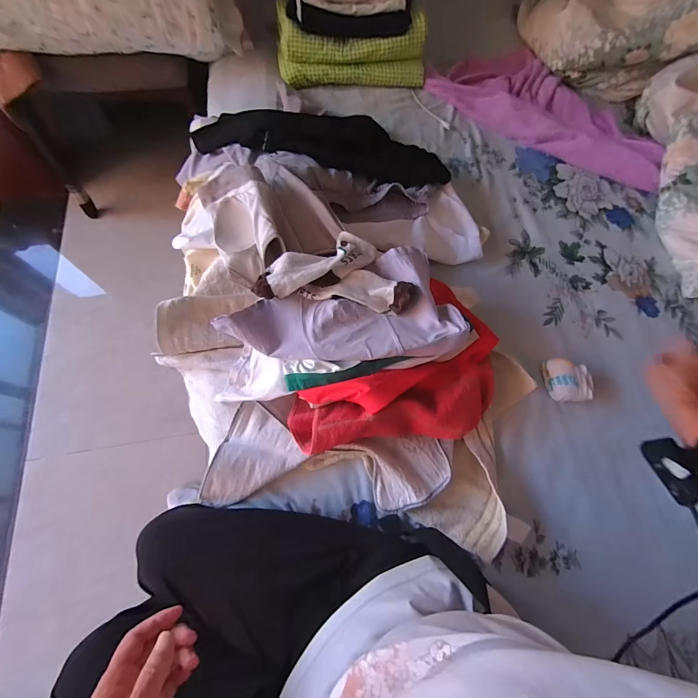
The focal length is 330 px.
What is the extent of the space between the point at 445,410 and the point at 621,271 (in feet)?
1.73

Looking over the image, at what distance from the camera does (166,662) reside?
0.980 feet

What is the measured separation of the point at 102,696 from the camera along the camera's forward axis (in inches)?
11.20

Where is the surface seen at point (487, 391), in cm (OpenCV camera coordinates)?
(21.9, 6.7, 52.3)

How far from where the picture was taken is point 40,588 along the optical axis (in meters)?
0.87

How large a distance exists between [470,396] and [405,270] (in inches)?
8.55

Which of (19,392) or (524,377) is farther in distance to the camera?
(19,392)

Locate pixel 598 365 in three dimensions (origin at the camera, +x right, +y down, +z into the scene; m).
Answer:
(0.462, 0.031, 0.609)

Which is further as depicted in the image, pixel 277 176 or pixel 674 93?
pixel 674 93

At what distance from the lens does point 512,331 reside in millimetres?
640

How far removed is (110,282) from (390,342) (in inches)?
55.55

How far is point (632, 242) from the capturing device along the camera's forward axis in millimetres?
706

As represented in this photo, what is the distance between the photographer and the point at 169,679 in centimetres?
33.2

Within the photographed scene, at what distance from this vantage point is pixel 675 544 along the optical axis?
1.630 feet

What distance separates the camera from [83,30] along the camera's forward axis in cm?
71.9

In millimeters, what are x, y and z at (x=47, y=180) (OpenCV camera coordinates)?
(-1122, -630, 1218)

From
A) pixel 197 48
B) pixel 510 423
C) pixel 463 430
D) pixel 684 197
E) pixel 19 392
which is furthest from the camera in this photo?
pixel 19 392

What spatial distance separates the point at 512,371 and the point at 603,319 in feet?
0.80

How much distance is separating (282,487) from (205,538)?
11.9cm

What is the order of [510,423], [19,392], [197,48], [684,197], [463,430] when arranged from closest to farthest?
[463,430] < [510,423] < [684,197] < [197,48] < [19,392]

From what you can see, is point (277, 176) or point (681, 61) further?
point (681, 61)

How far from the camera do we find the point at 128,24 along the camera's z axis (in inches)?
27.54

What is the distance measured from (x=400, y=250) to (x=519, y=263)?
0.32 m
